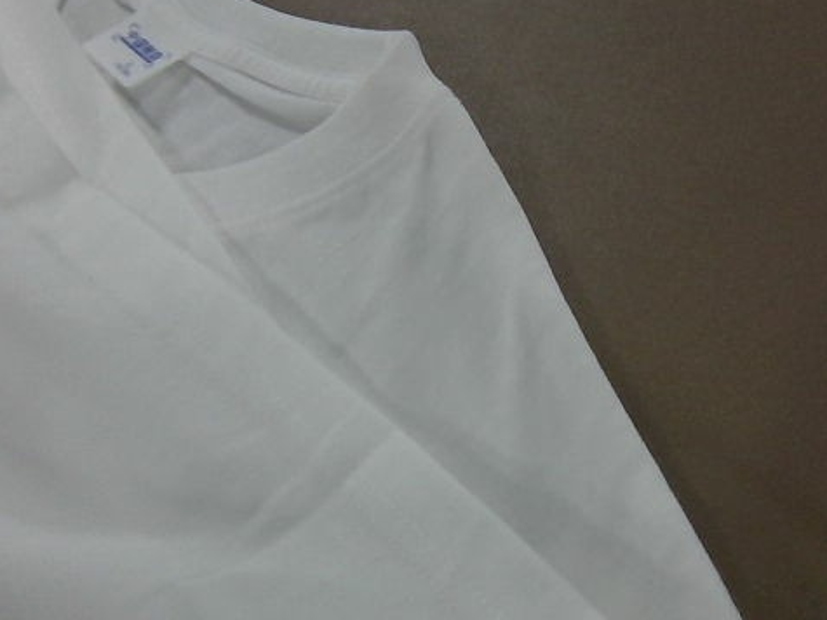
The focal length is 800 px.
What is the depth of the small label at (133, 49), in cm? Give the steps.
Physical size ≈ 2.4 cm
Endpoints: (104, 70), (163, 29)
Size in the image = √((163 - 104)² + (70 - 29)²) = 72 px
Depth = focal length × physical size / size in the image = 800 × 2.4 / 72 = 26.7 cm
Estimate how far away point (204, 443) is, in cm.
22.0
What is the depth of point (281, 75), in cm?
25.8
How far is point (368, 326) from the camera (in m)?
0.223
